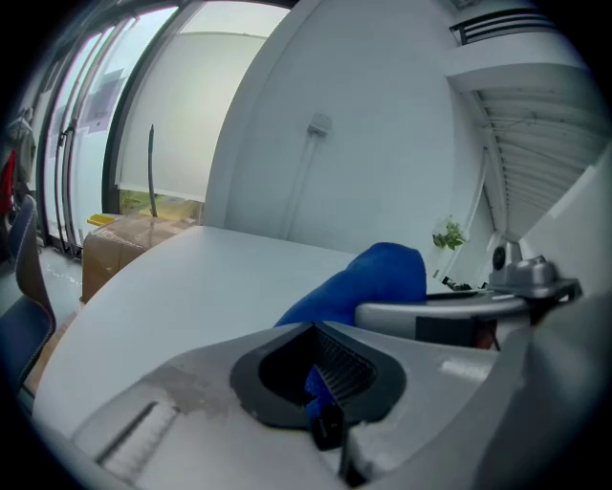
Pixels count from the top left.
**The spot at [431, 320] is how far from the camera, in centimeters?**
It's roughly 5.6 centimeters from the lens.

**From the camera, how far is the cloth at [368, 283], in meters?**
Somewhere near 0.100 meters.

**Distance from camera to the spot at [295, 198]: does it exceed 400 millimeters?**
yes

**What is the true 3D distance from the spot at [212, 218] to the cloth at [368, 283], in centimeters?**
roughly 62.2 centimeters

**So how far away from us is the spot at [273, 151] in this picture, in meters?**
It's roughly 0.505 meters from the lens.

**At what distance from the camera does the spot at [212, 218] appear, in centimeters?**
Close to 51.7 centimeters.

